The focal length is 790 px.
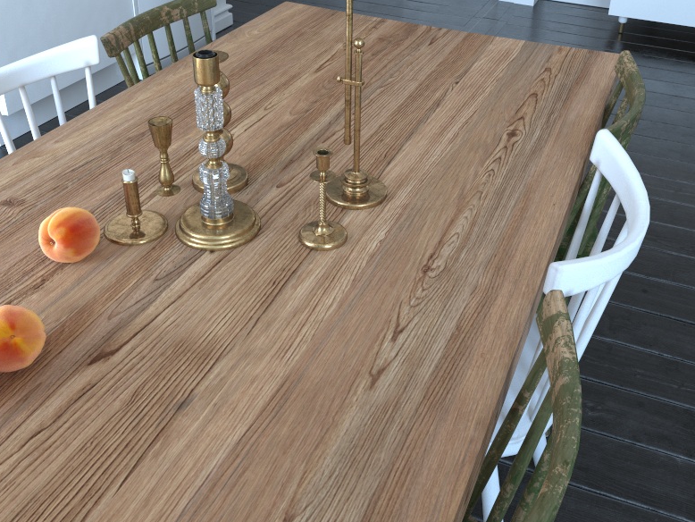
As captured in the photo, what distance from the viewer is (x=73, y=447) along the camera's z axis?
0.95 m

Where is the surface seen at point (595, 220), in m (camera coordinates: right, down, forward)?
(0.54, -0.09, 1.68)

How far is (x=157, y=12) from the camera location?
6.45 ft

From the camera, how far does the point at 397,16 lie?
14.8 feet

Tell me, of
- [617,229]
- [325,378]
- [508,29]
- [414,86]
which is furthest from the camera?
[508,29]

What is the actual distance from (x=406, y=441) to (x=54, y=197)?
2.61 feet

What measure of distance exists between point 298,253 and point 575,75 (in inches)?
39.6

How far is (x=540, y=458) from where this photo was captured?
94 cm

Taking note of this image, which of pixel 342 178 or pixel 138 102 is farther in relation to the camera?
pixel 138 102

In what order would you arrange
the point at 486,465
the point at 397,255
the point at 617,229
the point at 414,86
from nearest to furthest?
the point at 486,465
the point at 397,255
the point at 414,86
the point at 617,229

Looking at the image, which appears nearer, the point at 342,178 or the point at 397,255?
the point at 397,255

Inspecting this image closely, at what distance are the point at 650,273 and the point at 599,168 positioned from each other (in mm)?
1210

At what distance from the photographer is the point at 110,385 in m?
1.03

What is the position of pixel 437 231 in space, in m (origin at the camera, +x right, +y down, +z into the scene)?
(0.15, -0.05, 1.32)

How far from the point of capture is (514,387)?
141cm

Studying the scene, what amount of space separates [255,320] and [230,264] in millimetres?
145

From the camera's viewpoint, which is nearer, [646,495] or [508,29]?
[646,495]

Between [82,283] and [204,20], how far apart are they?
1.13m

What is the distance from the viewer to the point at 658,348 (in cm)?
216

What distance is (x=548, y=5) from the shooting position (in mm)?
4739

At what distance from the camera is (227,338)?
1101 mm

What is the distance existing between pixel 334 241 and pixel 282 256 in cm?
9

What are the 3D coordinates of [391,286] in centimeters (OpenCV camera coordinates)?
(7, 4, 119)
